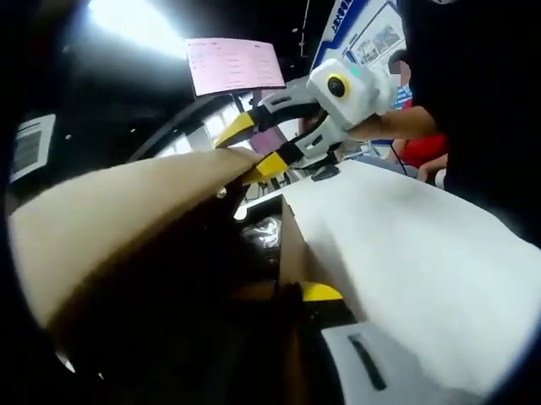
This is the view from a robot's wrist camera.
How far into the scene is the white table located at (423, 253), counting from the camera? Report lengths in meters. 0.15 m
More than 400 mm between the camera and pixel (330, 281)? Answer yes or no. no
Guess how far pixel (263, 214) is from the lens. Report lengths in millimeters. 269 mm
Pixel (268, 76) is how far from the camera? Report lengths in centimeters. 83 cm
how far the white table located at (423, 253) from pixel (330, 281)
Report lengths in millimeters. 114 mm
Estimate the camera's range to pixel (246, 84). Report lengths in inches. 29 in
